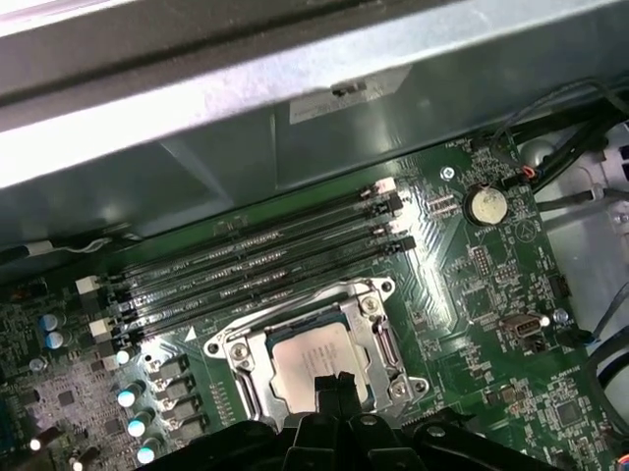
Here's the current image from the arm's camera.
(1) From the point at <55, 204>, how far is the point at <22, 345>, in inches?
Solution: 4.8 in
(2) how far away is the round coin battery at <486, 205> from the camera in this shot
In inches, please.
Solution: 8.1 in or so.
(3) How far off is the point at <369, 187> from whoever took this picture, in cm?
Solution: That's 19.6 cm.
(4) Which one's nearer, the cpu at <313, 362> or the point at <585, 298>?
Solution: The cpu at <313, 362> is nearer the lens.
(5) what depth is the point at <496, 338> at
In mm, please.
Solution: Close to 210 mm.
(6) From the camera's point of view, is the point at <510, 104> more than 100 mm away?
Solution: yes
